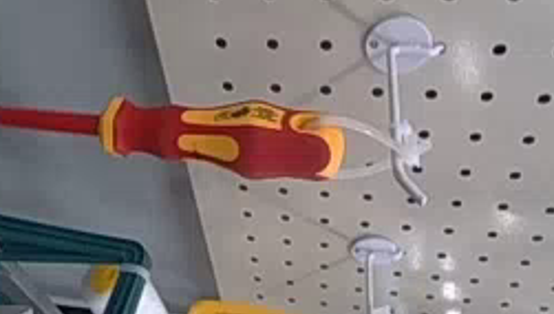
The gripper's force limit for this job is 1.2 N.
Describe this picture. A red and yellow screwdriver hangs by a clear plastic loop from a white hook on a pale pegboard.
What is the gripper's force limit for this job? The gripper's force limit is 1.2 N.
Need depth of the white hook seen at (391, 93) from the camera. 21.7 centimetres.
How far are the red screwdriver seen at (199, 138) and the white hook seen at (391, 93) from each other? 8.9 centimetres.
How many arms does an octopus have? An octopus has eight arms.
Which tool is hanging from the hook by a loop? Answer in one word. Screwdriver
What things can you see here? There is a red and yellow screwdriver, a clear plastic loop, white hooks, a pegboard with holes, and a dark green object in the corner.
